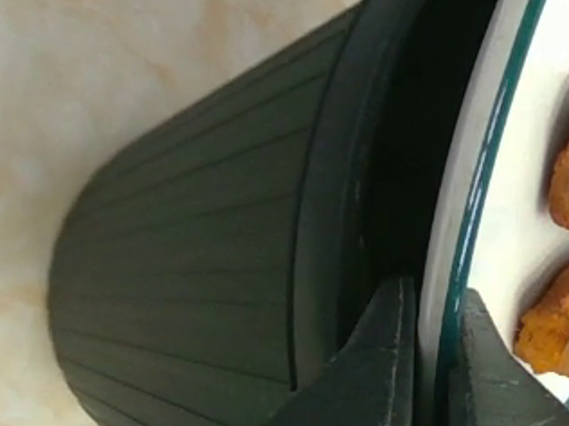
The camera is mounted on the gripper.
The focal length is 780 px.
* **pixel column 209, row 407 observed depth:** 243 millimeters
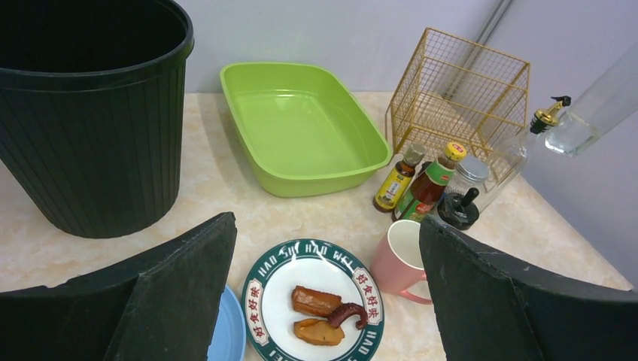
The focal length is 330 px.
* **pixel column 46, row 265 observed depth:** 406 millimeters
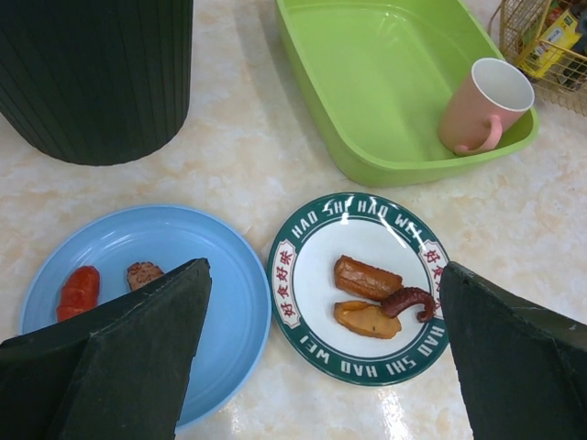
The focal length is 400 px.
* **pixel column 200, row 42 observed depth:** 532 millimeters
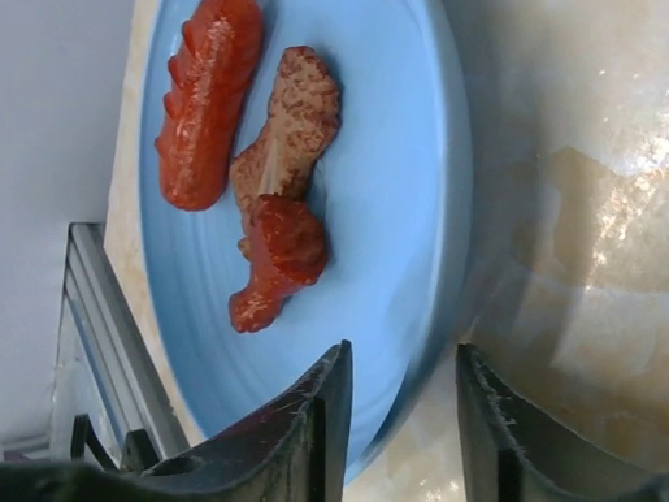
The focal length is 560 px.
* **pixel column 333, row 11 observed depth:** 179 millimeters
